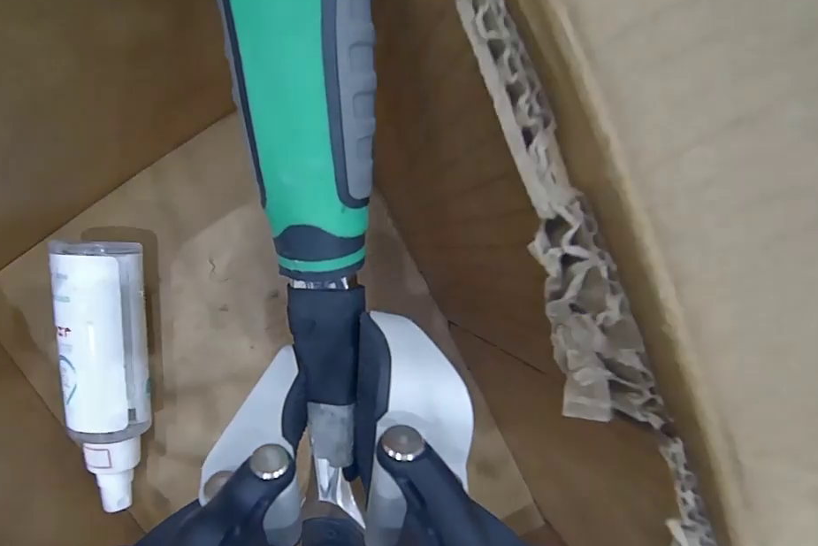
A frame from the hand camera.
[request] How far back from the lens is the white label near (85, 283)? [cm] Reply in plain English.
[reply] 18.7cm.
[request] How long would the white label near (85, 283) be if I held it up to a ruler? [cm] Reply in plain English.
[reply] 8.5cm, roughly.
